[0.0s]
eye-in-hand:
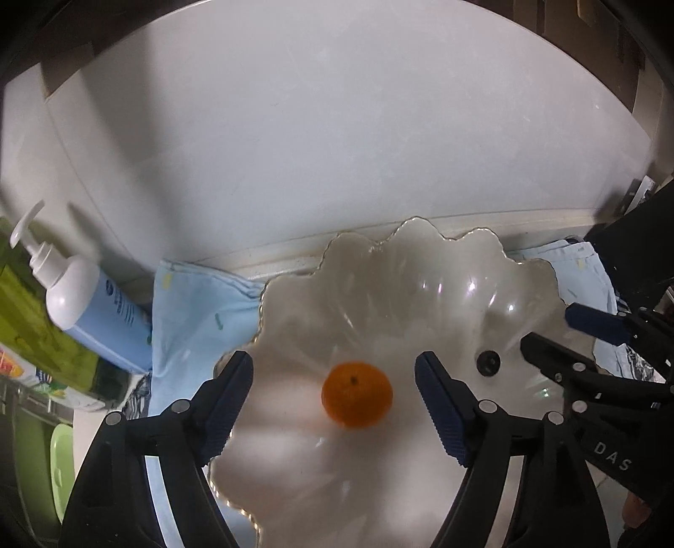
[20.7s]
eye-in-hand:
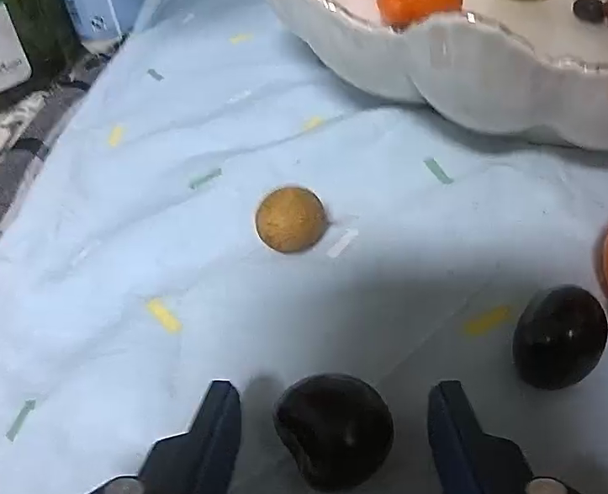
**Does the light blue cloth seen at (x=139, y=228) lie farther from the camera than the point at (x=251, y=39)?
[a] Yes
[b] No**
[b]

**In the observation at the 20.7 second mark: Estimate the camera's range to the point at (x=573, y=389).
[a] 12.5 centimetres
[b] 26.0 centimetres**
[a]

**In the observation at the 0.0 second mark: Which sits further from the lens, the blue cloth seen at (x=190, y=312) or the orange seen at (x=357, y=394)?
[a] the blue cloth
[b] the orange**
[a]

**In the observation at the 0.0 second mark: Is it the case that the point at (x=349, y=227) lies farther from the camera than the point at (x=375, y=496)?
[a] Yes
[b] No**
[a]

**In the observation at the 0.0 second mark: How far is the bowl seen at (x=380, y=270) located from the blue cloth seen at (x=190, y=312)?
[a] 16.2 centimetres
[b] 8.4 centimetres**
[a]

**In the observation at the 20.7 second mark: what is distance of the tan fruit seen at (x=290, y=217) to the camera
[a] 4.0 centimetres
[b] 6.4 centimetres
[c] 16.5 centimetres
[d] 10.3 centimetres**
[c]

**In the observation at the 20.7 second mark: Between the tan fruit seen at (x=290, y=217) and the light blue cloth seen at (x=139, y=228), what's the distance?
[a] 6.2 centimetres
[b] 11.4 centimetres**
[a]

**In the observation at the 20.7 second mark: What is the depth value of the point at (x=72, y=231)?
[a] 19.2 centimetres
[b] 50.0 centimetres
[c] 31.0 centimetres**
[a]

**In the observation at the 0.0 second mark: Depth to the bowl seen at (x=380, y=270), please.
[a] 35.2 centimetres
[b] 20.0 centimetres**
[b]

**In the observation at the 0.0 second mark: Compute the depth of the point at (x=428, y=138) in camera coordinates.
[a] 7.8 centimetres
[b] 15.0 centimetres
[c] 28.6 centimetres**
[b]

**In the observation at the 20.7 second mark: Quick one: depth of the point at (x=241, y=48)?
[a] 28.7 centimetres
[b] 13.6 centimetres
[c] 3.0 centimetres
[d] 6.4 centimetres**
[a]

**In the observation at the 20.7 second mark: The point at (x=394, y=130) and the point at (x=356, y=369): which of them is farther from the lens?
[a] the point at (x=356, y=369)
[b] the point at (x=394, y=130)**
[b]

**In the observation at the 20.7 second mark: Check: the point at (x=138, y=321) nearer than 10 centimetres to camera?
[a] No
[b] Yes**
[a]

